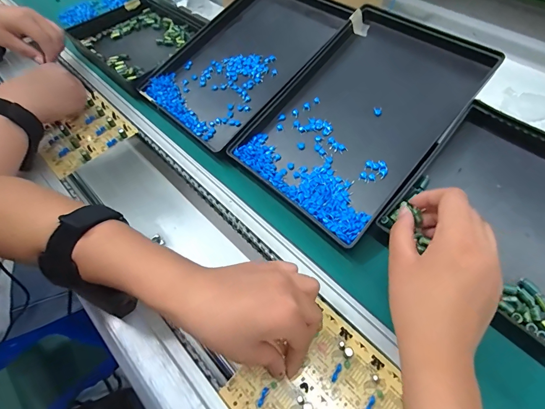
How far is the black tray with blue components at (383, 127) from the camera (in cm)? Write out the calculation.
Edges: (437, 30), (291, 204)
True size ~ 27.5 cm
Apparent size = sqrt((437 - 291)**2 + (204 - 30)**2) = 227 px
Focal length ~ 330 px
Distance = focal length * true size / apparent size = 330 * 27.5 / 227 = 40.0 cm
